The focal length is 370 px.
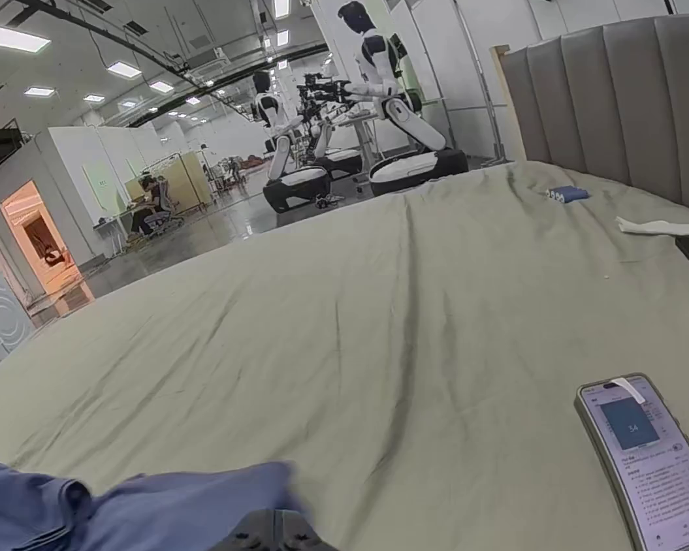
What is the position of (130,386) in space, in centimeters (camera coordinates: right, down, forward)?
(-30.5, 15.1, 45.4)

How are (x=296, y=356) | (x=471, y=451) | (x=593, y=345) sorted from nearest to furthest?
(x=471, y=451), (x=593, y=345), (x=296, y=356)

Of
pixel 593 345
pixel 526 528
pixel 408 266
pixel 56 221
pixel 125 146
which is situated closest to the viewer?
pixel 526 528

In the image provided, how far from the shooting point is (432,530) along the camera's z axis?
0.191m

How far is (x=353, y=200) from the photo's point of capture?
3591 millimetres

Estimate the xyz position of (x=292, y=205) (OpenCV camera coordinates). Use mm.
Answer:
(-537, -772, 4019)

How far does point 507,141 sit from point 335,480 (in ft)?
11.572

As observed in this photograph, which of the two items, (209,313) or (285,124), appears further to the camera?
(285,124)

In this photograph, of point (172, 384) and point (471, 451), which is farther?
point (172, 384)

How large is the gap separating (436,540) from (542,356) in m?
0.203

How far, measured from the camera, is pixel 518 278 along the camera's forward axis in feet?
1.494

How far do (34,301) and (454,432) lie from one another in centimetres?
864.3

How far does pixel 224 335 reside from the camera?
1.717 ft

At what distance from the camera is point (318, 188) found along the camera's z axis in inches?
155.52

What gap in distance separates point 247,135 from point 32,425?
8163mm

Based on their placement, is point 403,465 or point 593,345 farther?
point 593,345

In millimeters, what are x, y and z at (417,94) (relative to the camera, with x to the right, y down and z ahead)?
(573, -1338, 2571)

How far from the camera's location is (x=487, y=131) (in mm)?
3386

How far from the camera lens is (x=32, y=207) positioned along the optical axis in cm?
590.1

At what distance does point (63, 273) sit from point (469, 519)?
8666 mm

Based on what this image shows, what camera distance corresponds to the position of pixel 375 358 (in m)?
0.376

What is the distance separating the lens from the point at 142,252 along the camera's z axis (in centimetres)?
570.0

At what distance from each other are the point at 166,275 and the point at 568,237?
1.040 meters
